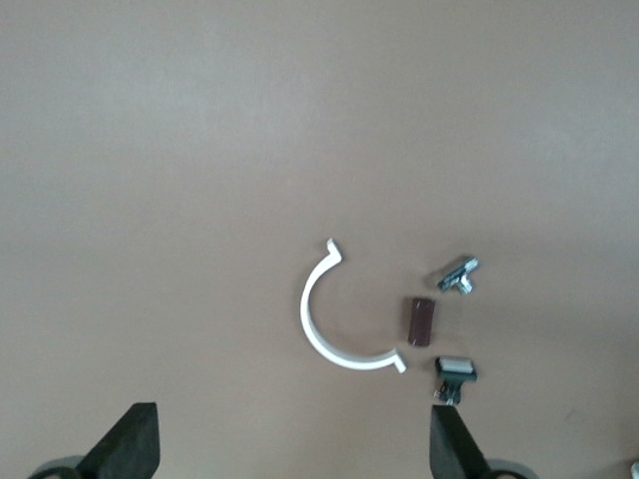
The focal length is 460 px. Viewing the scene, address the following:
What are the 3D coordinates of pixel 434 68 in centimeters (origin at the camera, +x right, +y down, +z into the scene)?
(13.9, -20.6, 56.3)

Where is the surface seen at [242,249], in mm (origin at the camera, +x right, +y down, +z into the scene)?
(-103, 14, 619)

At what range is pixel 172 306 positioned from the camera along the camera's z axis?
0.640 m

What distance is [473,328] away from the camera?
61.3cm

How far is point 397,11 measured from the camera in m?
0.556

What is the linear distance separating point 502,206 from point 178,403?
526 millimetres

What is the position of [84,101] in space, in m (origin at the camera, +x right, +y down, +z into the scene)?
(-0.304, -0.177, 0.601)

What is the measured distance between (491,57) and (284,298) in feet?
1.304

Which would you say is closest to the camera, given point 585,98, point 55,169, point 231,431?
point 585,98

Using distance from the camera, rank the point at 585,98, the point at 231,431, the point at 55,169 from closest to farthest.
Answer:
the point at 585,98, the point at 55,169, the point at 231,431

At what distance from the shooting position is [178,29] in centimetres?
57.8

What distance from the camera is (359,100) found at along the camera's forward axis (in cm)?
57.6

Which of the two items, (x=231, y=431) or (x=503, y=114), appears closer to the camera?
(x=503, y=114)

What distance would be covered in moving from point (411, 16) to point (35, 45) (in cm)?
47.3

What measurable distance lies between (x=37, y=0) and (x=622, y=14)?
0.705 meters

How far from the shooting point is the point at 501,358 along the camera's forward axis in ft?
2.025

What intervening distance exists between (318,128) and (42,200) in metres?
0.388

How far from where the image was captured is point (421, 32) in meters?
0.558

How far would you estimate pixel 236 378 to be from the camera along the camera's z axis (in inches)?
25.65

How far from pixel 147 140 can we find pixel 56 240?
7.61 inches

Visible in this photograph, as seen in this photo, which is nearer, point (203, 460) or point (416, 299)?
point (416, 299)

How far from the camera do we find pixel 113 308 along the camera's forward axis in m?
0.647

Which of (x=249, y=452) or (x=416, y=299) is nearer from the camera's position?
(x=416, y=299)
